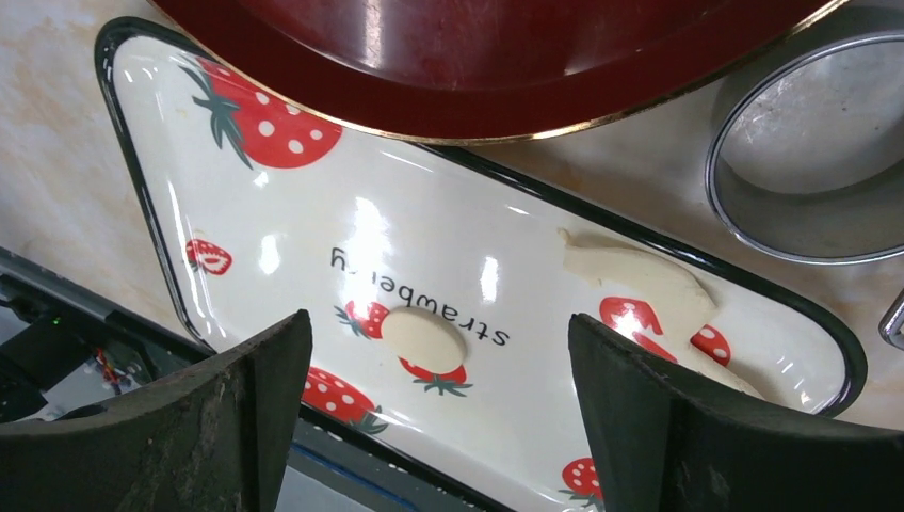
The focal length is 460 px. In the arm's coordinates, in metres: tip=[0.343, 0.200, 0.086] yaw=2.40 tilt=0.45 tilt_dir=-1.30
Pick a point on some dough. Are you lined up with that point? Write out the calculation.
Dough: at (422, 336)
Where the gripper would land: (501, 221)
Offset right in the image ≈ -0.041 m
Offset up in the image ≈ -0.088 m
Image right, in the arm's axes = (cos(yaw), sin(yaw)) = (cos(2.40), sin(2.40)) = (-0.737, 0.675)
Image up, in the arm's axes = (-sin(yaw), cos(yaw)) = (-0.675, -0.737)
Move = offset right × image right + offset up × image up = -0.041 × (-0.737, 0.675) + (-0.088) × (-0.675, -0.737) = (0.090, 0.037) m
Goal = tip + move = (0.343, 0.200) + (0.090, 0.037) = (0.433, 0.237) m
Length of the move = √(0.090² + 0.037²) = 0.097 m
Lined up (within 0.02 m)? 0.097 ≥ 0.02, so no
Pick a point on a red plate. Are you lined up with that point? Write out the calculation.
Red plate: at (453, 72)
Where the gripper would land: (501, 221)
Offset right in the image ≈ -0.022 m
Offset up in the image ≈ 0.060 m
Image right, in the arm's axes = (cos(yaw), sin(yaw)) = (cos(2.40), sin(2.40)) = (-0.737, 0.675)
Image up, in the arm's axes = (-sin(yaw), cos(yaw)) = (-0.675, -0.737)
Move = offset right × image right + offset up × image up = -0.022 × (-0.737, 0.675) + 0.060 × (-0.675, -0.737) = (-0.024, -0.059) m
Goal = tip + move = (0.343, 0.200) + (-0.024, -0.059) = (0.319, 0.141) m
Length of the move = √((-0.024)² + (-0.059)²) = 0.064 m
Lined up (within 0.02 m)? 0.064 ≥ 0.02, so no
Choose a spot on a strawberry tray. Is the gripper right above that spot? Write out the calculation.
Strawberry tray: at (318, 218)
Where the gripper would land: (501, 221)
Offset right in the image ≈ -0.099 m
Offset up in the image ≈ -0.023 m
Image right, in the arm's axes = (cos(yaw), sin(yaw)) = (cos(2.40), sin(2.40)) = (-0.737, 0.675)
Image up, in the arm's axes = (-sin(yaw), cos(yaw)) = (-0.675, -0.737)
Move = offset right × image right + offset up × image up = -0.099 × (-0.737, 0.675) + (-0.023) × (-0.675, -0.737) = (0.088, -0.050) m
Goal = tip + move = (0.343, 0.200) + (0.088, -0.050) = (0.431, 0.150) m
Length of the move = √(0.088² + (-0.050)²) = 0.101 m
Lined up (within 0.02 m)? 0.101 ≥ 0.02, so no
